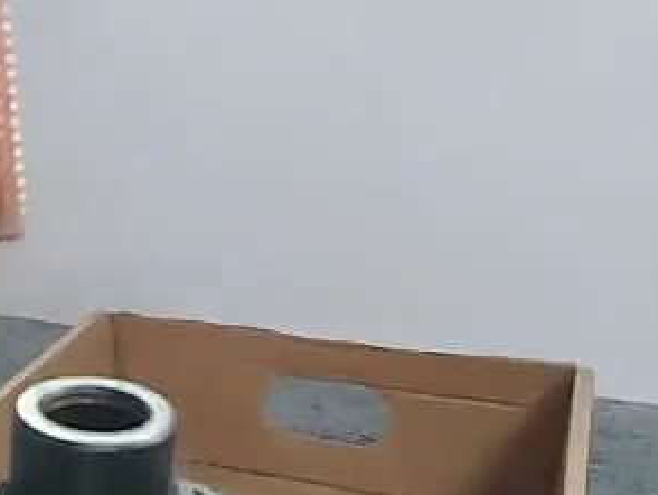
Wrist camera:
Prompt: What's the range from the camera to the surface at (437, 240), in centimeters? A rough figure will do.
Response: Approximately 49 cm

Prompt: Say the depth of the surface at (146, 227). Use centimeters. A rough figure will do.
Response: Approximately 52 cm

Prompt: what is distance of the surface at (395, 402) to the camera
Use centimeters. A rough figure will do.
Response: Approximately 39 cm

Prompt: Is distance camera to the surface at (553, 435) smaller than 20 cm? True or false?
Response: False

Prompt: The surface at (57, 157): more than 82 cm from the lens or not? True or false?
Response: False

